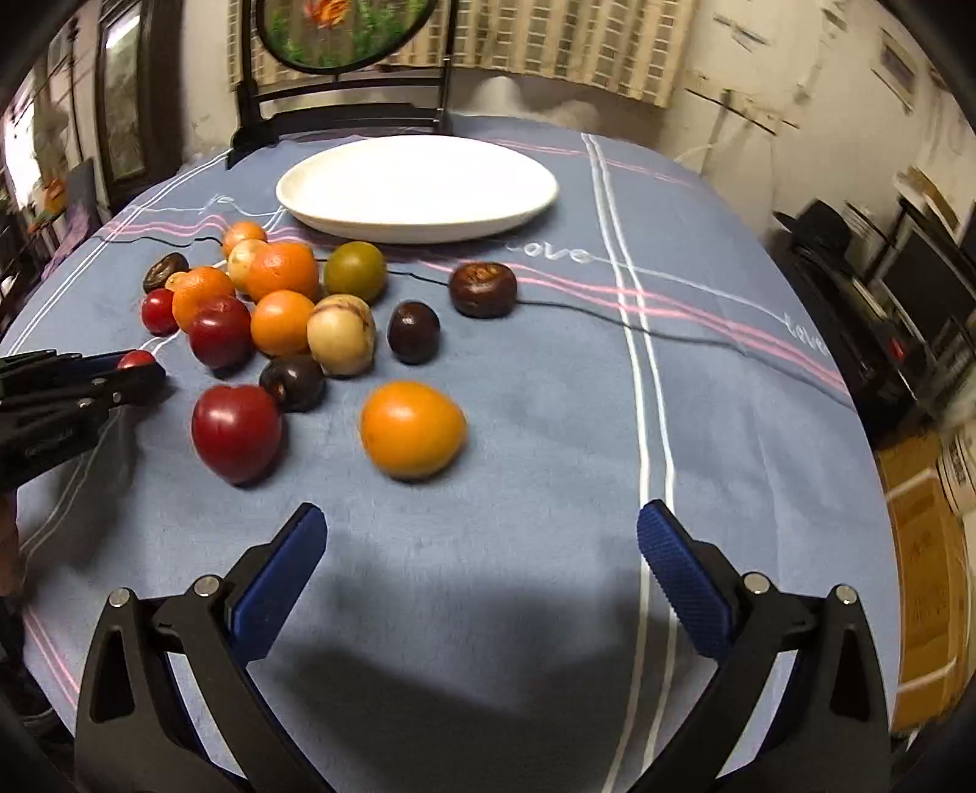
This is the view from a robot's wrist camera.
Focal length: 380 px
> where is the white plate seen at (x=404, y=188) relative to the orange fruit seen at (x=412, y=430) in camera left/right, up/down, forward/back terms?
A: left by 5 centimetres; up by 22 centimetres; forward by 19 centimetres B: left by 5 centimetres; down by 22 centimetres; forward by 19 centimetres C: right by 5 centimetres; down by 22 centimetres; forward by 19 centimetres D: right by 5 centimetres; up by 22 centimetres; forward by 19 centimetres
A: left by 5 centimetres; up by 22 centimetres; forward by 19 centimetres
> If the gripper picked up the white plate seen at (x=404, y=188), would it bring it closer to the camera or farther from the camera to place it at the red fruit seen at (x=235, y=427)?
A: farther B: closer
B: closer
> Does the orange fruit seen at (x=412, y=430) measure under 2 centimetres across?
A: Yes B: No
B: No
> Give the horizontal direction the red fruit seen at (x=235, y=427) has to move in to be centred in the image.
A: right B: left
A: right
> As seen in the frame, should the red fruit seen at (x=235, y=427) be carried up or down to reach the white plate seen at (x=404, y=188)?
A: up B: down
A: up
